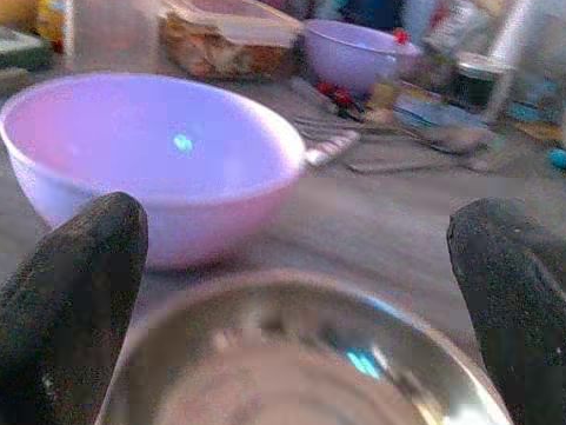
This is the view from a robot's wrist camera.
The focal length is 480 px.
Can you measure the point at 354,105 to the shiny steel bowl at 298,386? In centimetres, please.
37.4cm
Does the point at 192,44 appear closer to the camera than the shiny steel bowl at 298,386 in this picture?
no
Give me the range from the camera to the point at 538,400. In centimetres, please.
7.3cm
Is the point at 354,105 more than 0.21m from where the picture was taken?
yes
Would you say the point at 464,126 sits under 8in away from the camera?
no
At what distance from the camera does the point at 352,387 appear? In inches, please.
6.9in
